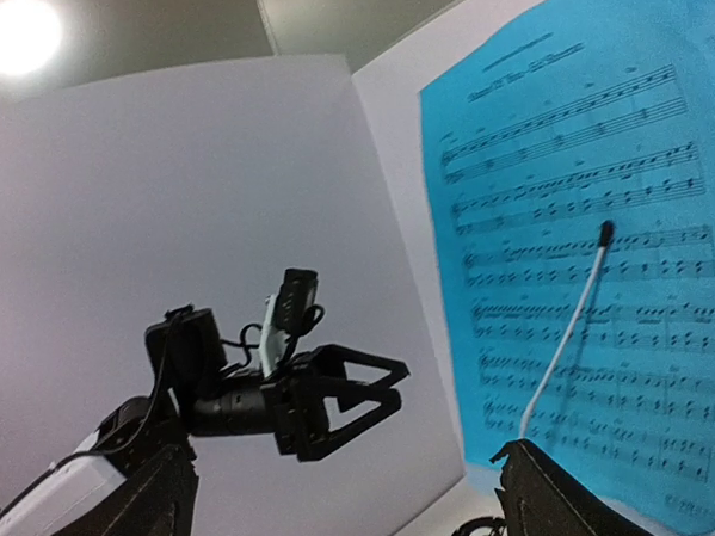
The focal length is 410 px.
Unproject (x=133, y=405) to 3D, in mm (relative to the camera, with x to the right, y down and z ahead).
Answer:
(-211, 131, 334)

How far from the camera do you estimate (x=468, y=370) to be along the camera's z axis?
0.290 m

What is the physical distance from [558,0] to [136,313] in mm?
582

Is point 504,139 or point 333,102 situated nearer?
point 504,139

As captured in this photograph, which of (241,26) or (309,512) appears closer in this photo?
(309,512)

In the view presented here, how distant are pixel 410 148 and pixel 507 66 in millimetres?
506

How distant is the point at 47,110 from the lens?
1.458 feet

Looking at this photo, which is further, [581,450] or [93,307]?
[93,307]

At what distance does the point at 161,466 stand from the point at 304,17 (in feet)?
3.550

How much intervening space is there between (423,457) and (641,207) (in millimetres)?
759

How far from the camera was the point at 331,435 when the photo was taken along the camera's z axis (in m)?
0.286

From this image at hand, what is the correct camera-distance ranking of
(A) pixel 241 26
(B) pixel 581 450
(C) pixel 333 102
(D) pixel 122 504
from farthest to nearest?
(A) pixel 241 26 > (C) pixel 333 102 > (B) pixel 581 450 > (D) pixel 122 504

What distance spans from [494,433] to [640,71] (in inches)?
10.06

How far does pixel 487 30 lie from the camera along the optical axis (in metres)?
0.512

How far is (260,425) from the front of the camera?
0.326 metres

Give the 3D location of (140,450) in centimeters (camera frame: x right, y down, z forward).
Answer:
(-18.5, 15.7, 29.3)

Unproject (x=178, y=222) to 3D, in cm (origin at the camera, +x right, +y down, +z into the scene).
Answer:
(-26.1, -6.6, 55.8)

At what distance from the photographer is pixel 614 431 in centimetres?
20.0

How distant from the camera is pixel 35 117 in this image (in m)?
0.434

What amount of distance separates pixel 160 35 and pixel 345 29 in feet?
1.552

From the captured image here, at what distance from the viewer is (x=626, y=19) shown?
0.149m

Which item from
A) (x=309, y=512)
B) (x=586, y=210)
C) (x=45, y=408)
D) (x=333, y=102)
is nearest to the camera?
(x=586, y=210)

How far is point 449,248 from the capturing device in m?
0.283
